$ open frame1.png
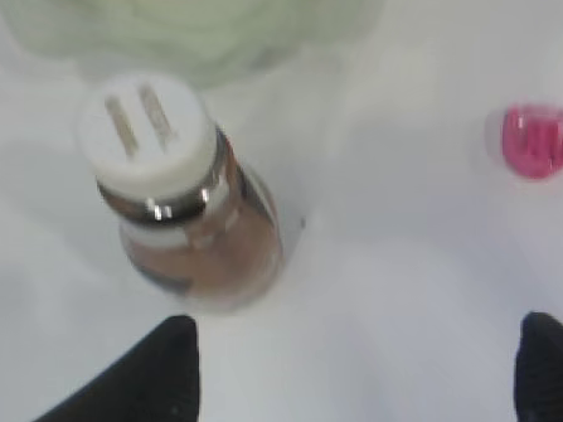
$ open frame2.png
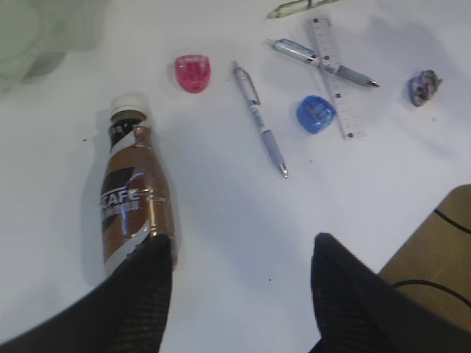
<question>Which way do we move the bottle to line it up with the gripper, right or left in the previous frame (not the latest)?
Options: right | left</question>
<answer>right</answer>
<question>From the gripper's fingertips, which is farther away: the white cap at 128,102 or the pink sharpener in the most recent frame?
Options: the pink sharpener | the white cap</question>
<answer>the pink sharpener</answer>
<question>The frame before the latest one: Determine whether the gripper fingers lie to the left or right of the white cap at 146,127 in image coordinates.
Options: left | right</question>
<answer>right</answer>
